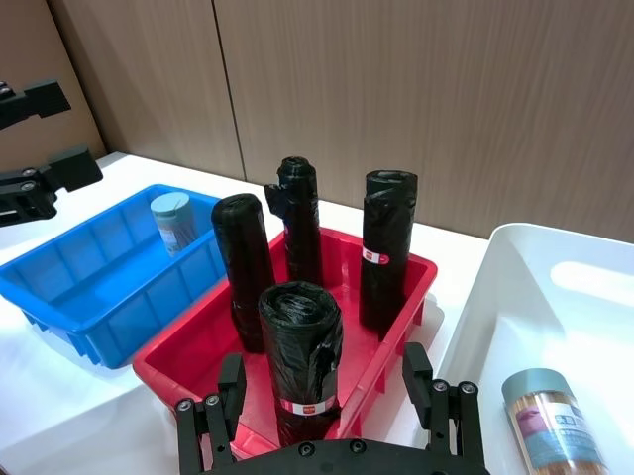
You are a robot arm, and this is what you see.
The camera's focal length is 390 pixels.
From where the picture was taken, the blue box at pixel <89, 287> is about 0.49 meters away.
From where the picture was taken, the white box at pixel <604, 298> is about 0.35 meters away.
The red tray at pixel <188, 369> sits 0.36 meters from the camera.
